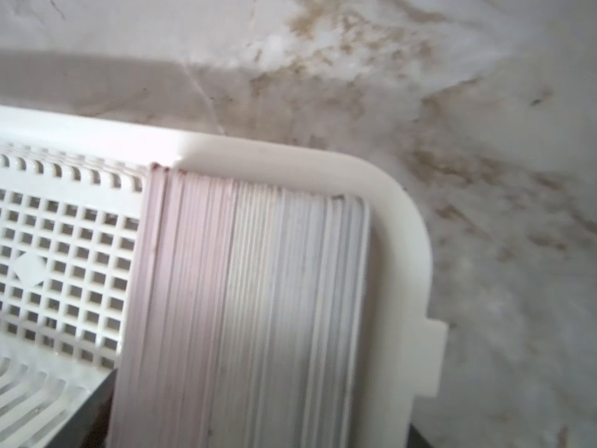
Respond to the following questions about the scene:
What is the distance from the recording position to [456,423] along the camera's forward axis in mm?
109

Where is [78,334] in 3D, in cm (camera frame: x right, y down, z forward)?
(-8.8, 4.2, 11.2)

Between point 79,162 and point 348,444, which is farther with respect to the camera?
point 79,162

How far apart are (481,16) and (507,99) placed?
26 mm

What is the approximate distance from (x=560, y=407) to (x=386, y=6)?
0.125 meters

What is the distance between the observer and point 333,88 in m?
0.111

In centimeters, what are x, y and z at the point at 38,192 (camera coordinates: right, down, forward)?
(-11.0, -1.2, 11.2)

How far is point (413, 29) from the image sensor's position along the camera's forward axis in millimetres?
110

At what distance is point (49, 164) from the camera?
110mm

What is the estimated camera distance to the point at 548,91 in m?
0.108

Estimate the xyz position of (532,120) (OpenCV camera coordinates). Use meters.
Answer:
(0.068, -0.029, 0.109)

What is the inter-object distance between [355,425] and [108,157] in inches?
3.32

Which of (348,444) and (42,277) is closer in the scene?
(348,444)

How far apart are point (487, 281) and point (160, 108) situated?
12.5cm

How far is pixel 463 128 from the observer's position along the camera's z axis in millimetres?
109

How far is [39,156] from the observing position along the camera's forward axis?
11.0 cm

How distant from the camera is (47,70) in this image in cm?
11.6

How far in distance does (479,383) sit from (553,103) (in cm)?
8.1

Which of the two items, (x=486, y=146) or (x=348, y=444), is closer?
(x=348, y=444)

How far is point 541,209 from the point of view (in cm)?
10.8

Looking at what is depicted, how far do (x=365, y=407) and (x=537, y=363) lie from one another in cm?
7.0
